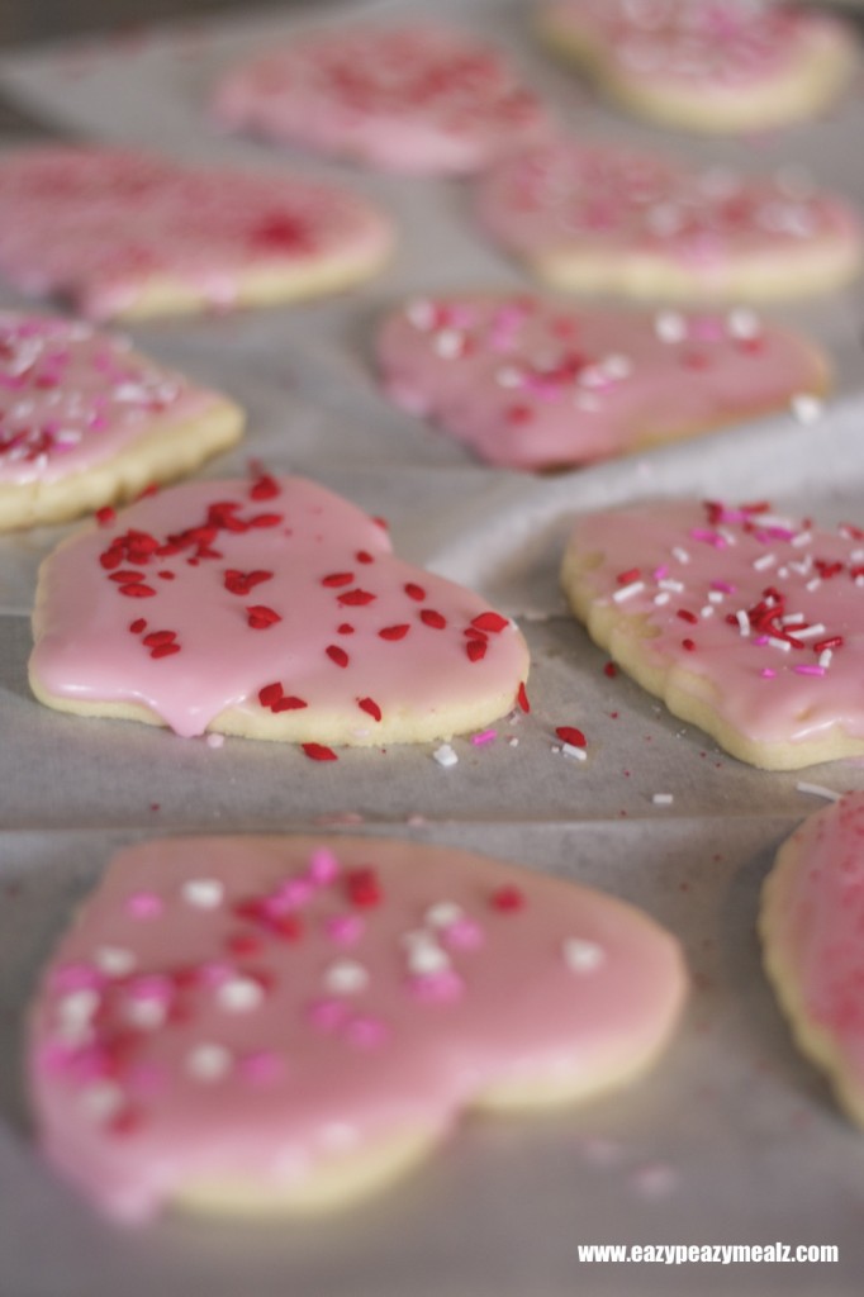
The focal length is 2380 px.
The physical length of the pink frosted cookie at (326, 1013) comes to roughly 7.0 cm.
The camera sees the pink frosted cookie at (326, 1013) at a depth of 25.0 cm.
